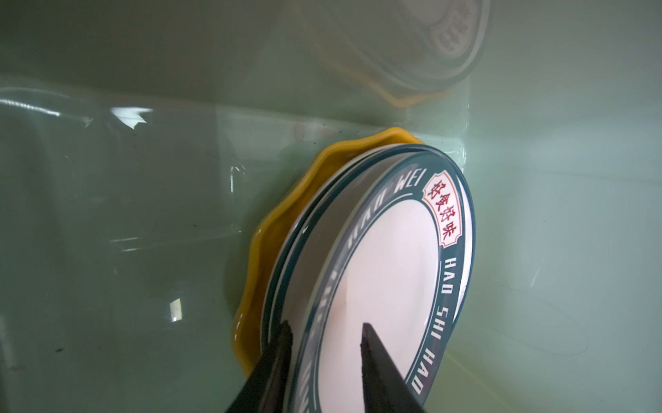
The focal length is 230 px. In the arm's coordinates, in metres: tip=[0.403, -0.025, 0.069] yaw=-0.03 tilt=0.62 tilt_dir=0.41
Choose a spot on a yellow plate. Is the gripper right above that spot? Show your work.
Yellow plate: at (274, 227)
Spot straight below the gripper: (272, 273)
Gap right in the image ≈ -0.006 m
Gap up in the image ≈ 0.035 m
Image right, in the arm's axes = (cos(yaw), sin(yaw)) = (cos(-0.03), sin(-0.03)) = (1.000, -0.030)
Image up, in the arm's axes = (-sin(yaw), cos(yaw)) = (0.030, 1.000)
Move = gap right × image right + gap up × image up = -0.006 × (1.000, -0.030) + 0.035 × (0.030, 1.000) = (-0.005, 0.035) m
Goal = tip + move = (0.403, -0.025) + (-0.005, 0.035) = (0.398, 0.010) m
Length of the move = √((-0.005)² + 0.035²) = 0.035 m
Lined up (within 0.02 m)? 0.035 ≥ 0.02, so no
